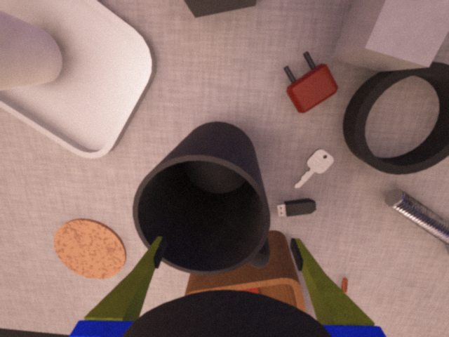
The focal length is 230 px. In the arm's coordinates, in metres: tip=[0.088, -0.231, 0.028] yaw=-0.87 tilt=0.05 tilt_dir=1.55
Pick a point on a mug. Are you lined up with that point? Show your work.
Mug: pixel (207, 203)
Going straight down, the gripper lands at: (233, 167)
Offset right in the image ≈ -0.024 m
Offset up in the image ≈ -0.028 m
Image right, in the arm's axes = (cos(yaw), sin(yaw)) = (cos(-0.87), sin(-0.87)) = (0.645, -0.764)
Image up, in the arm's axes = (-sin(yaw), cos(yaw)) = (0.764, 0.645)
Move = offset right * image right + offset up * image up = -0.024 * (0.645, -0.764) + (-0.028) * (0.764, 0.645) = (-0.037, 0.000) m
Goal = tip + move = (0.088, -0.231) + (-0.037, 0.000) = (0.051, -0.231) m
Length of the move = sqrt((-0.037)^2 + 0.000^2) = 0.037 m
Lined up (within 0.02 m)? 0.037 >= 0.02, so no
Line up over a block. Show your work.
Block: pixel (393, 34)
Going straight down, the gripper lands at: (233, 167)
Offset right in the image ≈ 0.098 m
Offset up in the image ≈ 0.111 m
Image right, in the arm's axes = (cos(yaw), sin(yaw)) = (cos(-0.87), sin(-0.87)) = (0.645, -0.764)
Image up, in the arm's axes = (-sin(yaw), cos(yaw)) = (0.764, 0.645)
Move = offset right * image right + offset up * image up = 0.098 * (0.645, -0.764) + 0.111 * (0.764, 0.645) = (0.148, -0.003) m
Goal = tip + move = (0.088, -0.231) + (0.148, -0.003) = (0.236, -0.234) m
Length of the move = sqrt(0.148^2 + (-0.003)^2) = 0.148 m
Already lined up (within 0.02 m)? 0.148 >= 0.02, so no
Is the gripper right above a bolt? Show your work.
Bolt: pixel (419, 215)
Going straight down, the gripper lands at: (233, 167)
Offset right in the image ≈ 0.179 m
Offset up in the image ≈ -0.036 m
Image right, in the arm's axes = (cos(yaw), sin(yaw)) = (cos(-0.87), sin(-0.87)) = (0.645, -0.764)
Image up, in the arm's axes = (-sin(yaw), cos(yaw)) = (0.764, 0.645)
Move = offset right * image right + offset up * image up = 0.179 * (0.645, -0.764) + (-0.036) * (0.764, 0.645) = (0.088, -0.160) m
Goal = tip + move = (0.088, -0.231) + (0.088, -0.160) = (0.176, -0.391) m
Length of the move = sqrt(0.088^2 + (-0.160)^2) = 0.183 m
Lined up (within 0.02 m)? 0.183 >= 0.02, so no
